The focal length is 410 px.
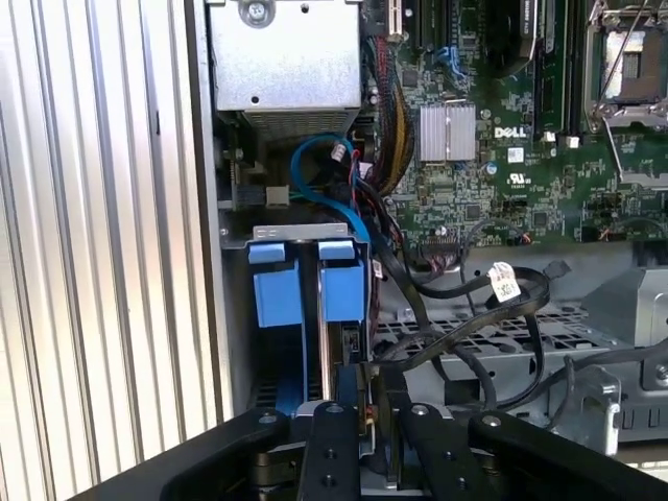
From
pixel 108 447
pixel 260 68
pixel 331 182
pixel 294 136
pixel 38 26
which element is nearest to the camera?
pixel 260 68

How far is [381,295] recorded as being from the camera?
354 millimetres

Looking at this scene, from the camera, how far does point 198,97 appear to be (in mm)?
171

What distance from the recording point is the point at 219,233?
18.3 centimetres

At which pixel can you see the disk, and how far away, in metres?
[336,312], 0.199 metres

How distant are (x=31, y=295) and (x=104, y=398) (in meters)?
0.107

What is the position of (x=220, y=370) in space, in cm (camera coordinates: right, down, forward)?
(-5.3, 5.3, 19.1)

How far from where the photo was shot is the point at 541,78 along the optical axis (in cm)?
31.8

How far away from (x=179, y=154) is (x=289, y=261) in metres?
0.197

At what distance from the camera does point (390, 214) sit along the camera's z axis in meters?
0.330

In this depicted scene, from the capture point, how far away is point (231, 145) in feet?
0.665

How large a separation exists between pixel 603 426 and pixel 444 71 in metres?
0.262

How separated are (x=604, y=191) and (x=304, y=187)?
26.2 centimetres

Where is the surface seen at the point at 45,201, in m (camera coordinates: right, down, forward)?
(-0.238, -0.044, 0.335)

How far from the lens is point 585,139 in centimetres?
33.5

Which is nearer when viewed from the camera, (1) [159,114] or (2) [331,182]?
(2) [331,182]

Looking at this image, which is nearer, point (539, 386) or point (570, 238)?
point (539, 386)

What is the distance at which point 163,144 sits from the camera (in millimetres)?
339
